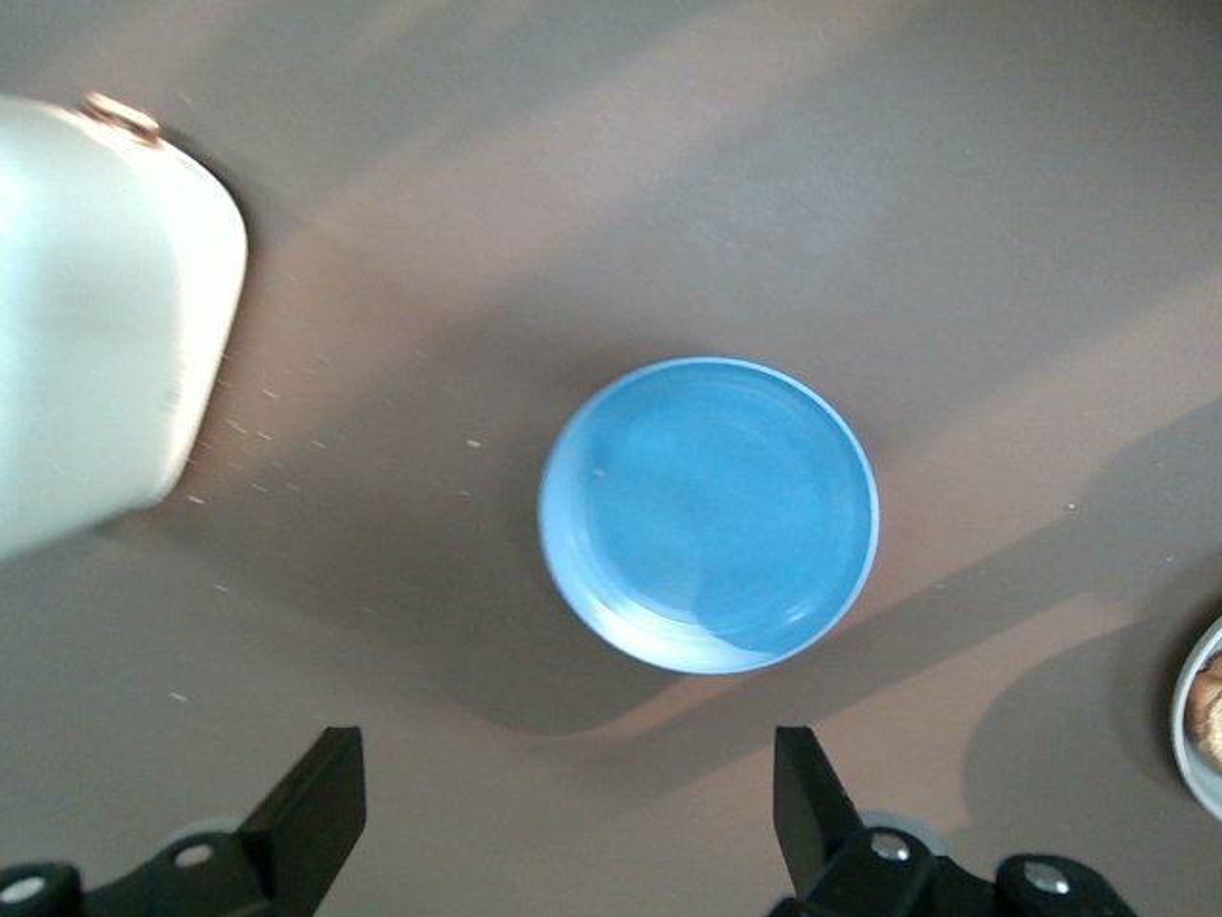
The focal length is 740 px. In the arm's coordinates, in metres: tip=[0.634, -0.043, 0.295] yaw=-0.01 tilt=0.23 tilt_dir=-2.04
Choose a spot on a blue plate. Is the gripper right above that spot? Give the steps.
Blue plate: at (711, 495)
Where the gripper would land: (651, 425)
Offset right in the picture: about 0.037 m
Offset up in the picture: about -0.045 m
Picture right, in the arm's axes = (cos(yaw), sin(yaw)) = (cos(-0.01), sin(-0.01)) = (1.000, -0.010)
Picture up, in the arm's axes = (-sin(yaw), cos(yaw)) = (0.010, 1.000)
Move = offset right * picture right + offset up * picture up = 0.037 * (1.000, -0.010) + (-0.045) * (0.010, 1.000) = (0.037, -0.045) m
New position = tip + move = (0.634, -0.043) + (0.037, -0.045) = (0.671, -0.088) m
Length of the move = sqrt(0.037^2 + (-0.045)^2) = 0.058 m
Lined up (within 0.02 m)? 0.058 >= 0.02, so no
